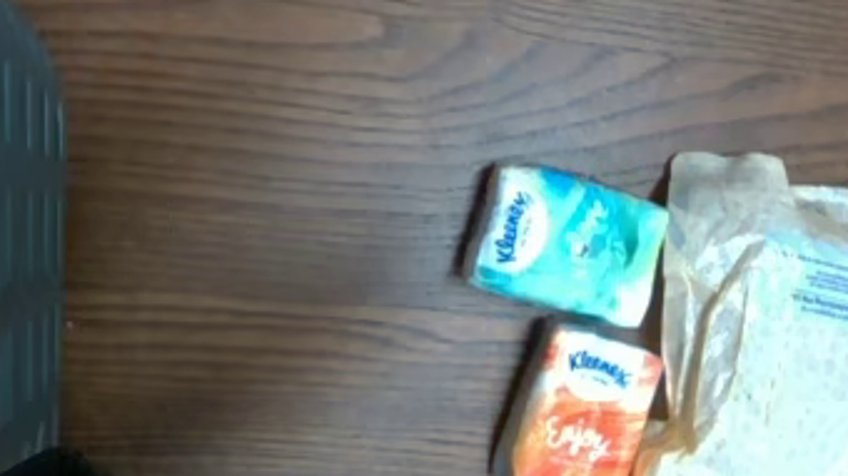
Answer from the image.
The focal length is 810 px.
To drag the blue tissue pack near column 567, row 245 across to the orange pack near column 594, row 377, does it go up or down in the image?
down
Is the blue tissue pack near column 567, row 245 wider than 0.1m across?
no
